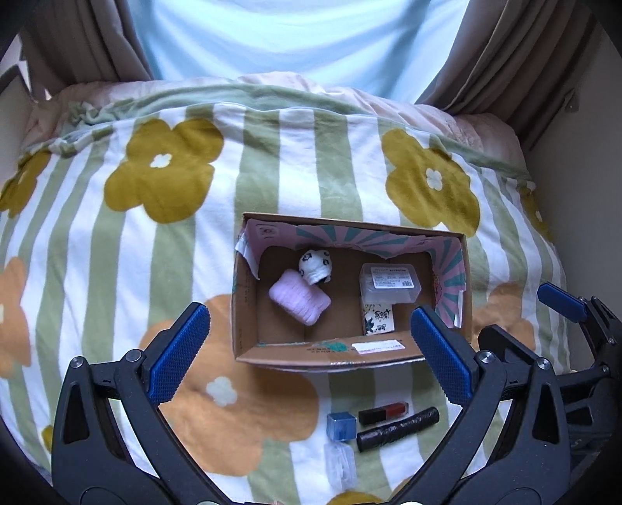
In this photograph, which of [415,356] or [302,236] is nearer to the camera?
[415,356]

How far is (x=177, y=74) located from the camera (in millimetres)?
507

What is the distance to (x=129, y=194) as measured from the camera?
319 millimetres

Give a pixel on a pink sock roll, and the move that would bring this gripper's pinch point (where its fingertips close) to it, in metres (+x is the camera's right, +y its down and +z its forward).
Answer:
(299, 301), offset (-0.014, 0.043, 0.170)

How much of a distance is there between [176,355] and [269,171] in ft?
1.139

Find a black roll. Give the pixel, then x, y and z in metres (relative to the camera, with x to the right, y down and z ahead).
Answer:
[396, 427], at (0.129, 0.283, 0.263)

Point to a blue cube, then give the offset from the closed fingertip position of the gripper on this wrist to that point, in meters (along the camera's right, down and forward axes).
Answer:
(341, 426), offset (0.041, 0.216, 0.119)

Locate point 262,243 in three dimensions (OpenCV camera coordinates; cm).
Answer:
(-6.5, 0.4, 32.2)

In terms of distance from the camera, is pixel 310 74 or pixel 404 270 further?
pixel 310 74

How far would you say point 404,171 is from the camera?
427 millimetres

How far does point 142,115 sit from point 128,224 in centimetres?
26.8

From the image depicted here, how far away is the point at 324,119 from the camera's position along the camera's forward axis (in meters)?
0.429

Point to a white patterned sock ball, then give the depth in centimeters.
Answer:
(315, 264), 29.6 centimeters

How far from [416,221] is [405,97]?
2.129 feet

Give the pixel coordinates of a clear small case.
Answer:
[341,464]

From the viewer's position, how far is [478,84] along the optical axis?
506mm

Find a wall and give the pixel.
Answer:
[575, 194]

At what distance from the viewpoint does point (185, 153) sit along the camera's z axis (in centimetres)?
36.9

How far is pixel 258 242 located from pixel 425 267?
0.268m

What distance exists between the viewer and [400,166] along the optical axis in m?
0.431

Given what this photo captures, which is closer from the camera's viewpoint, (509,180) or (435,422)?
(435,422)

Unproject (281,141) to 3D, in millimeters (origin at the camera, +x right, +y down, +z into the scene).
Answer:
(-53, -176, 402)

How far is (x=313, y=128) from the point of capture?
1.379 ft
